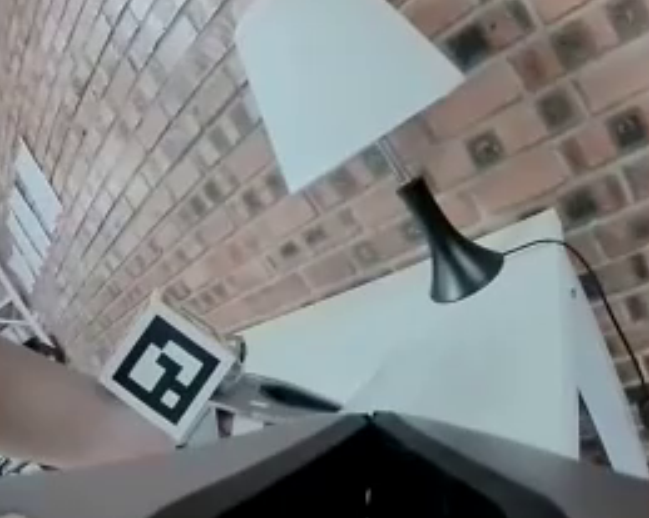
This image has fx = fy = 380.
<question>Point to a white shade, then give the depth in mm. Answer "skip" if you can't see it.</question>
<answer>(342, 71), 286 mm</answer>
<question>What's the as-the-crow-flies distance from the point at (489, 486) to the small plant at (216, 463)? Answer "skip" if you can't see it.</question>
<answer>skip</answer>
